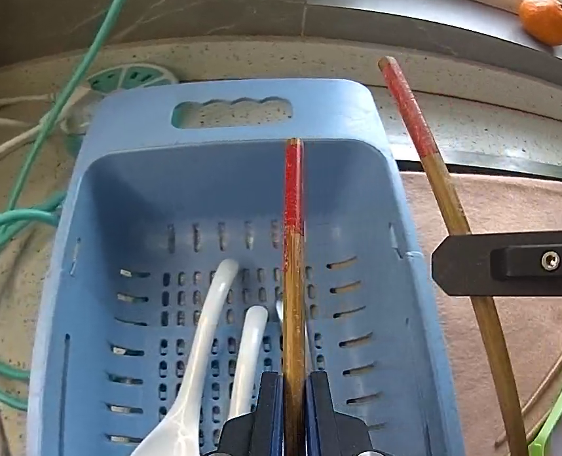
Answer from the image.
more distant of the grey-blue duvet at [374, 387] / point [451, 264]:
grey-blue duvet not visible
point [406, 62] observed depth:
38.1 centimetres
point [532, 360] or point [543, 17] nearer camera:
point [532, 360]
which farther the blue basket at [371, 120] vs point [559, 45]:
point [559, 45]
